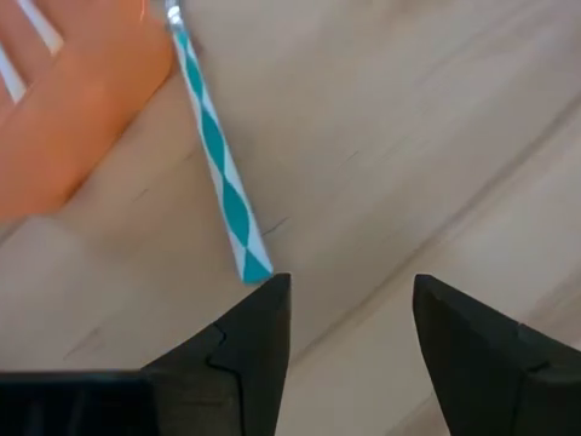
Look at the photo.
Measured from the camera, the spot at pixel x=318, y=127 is 18.6 cm away.
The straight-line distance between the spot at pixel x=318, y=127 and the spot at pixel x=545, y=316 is 13.8 cm.
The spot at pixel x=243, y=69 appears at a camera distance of 19.0 cm.
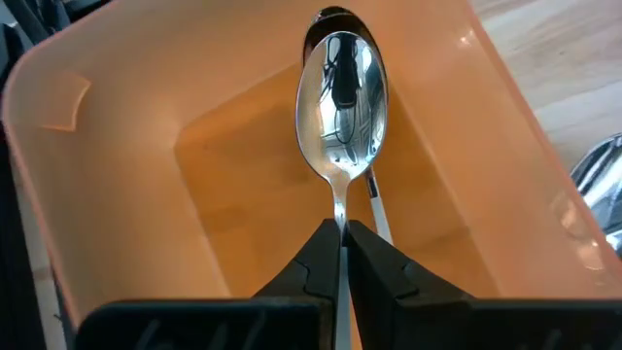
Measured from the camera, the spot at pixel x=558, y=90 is 12.8 cm away.
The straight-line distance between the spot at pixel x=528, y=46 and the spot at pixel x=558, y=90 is 2.2 cm.
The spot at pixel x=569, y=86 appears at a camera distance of 12.7 cm.
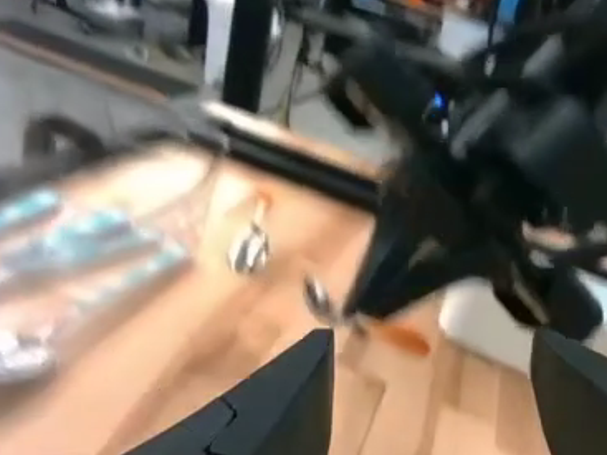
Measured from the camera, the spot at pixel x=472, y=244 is 24.7 cm away.
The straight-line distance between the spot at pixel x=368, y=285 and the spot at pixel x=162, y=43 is 453.2 cm.
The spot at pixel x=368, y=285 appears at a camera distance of 25.2 cm.
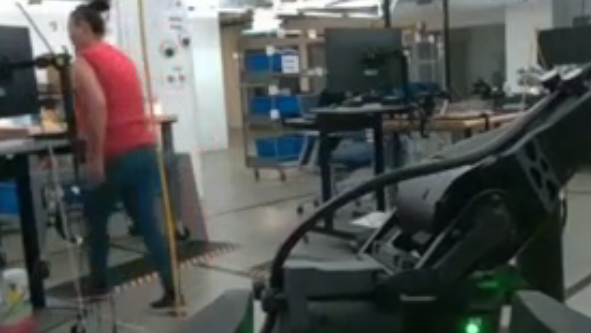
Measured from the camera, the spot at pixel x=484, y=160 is 37.5 cm away.
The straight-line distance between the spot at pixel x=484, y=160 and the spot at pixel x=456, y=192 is 2.4 cm.
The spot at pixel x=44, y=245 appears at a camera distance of 375.2 cm.
